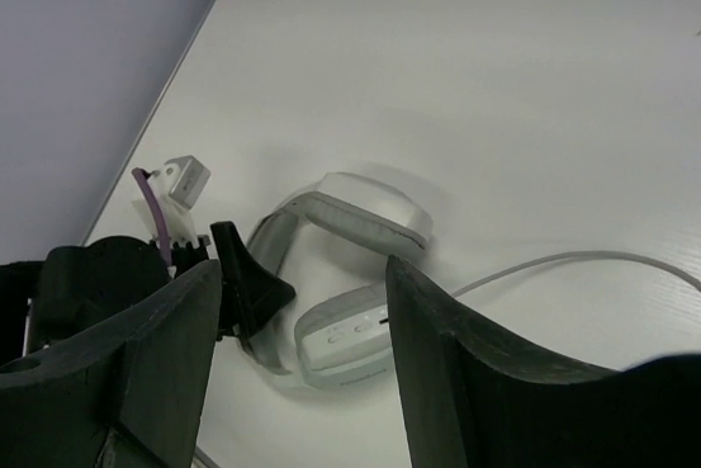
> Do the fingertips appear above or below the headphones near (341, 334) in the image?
Above.
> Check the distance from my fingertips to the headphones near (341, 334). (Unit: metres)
Roughly 0.220 m.
